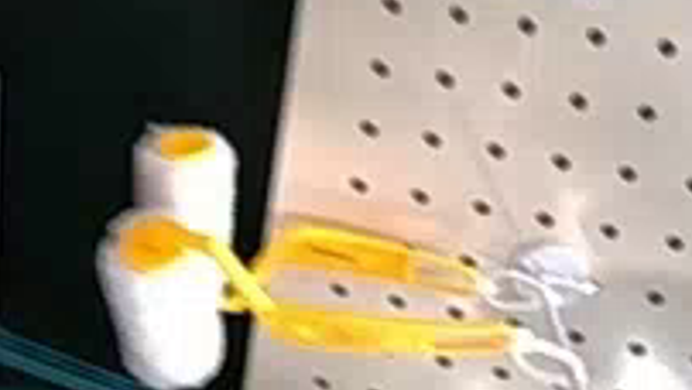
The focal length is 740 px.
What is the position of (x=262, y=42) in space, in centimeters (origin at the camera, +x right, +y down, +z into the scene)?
(-4.6, -8.3, 39.5)

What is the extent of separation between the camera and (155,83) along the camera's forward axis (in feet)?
1.344

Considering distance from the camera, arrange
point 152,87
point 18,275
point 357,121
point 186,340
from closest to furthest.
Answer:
point 186,340, point 357,121, point 152,87, point 18,275

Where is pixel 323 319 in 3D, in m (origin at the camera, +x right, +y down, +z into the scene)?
(-0.010, 0.048, 0.295)

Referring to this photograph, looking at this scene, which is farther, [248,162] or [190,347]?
[248,162]

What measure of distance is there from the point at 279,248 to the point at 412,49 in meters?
0.112

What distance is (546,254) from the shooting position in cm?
36.5

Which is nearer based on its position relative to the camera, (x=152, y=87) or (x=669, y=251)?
(x=669, y=251)

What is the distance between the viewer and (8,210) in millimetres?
453

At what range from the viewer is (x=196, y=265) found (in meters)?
0.285

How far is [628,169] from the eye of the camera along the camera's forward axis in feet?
1.138

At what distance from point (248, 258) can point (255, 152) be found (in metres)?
0.065

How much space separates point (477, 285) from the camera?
13.98 inches

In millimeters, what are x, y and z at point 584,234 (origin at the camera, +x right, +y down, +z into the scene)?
(108, 17, 361)

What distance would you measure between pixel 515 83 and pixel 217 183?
0.139 m

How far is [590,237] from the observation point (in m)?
0.361

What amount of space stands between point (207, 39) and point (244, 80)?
31 millimetres

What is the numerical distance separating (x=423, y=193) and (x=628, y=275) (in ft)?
0.337

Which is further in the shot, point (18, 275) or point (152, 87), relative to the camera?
point (18, 275)

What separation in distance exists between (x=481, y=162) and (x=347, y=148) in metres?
0.061

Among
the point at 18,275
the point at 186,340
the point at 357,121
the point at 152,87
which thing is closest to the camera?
the point at 186,340

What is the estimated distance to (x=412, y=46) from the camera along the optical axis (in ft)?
1.080

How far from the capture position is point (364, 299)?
38.3cm
